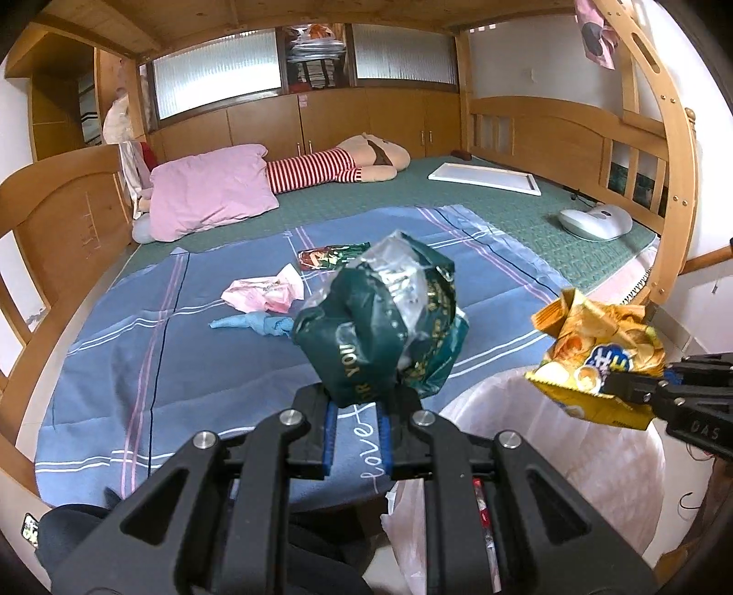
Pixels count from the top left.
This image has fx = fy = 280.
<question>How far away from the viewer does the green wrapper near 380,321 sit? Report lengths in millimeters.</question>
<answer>77 mm</answer>
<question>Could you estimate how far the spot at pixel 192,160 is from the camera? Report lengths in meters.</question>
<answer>0.949 m</answer>
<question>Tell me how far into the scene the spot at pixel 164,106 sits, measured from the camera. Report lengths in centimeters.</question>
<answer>100.8 cm</answer>
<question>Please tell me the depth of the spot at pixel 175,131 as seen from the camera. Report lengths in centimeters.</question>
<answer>106.4 cm</answer>
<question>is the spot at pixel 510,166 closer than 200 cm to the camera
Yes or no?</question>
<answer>Yes</answer>
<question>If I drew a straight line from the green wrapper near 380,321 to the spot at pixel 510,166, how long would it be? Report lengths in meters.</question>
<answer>1.692 m</answer>
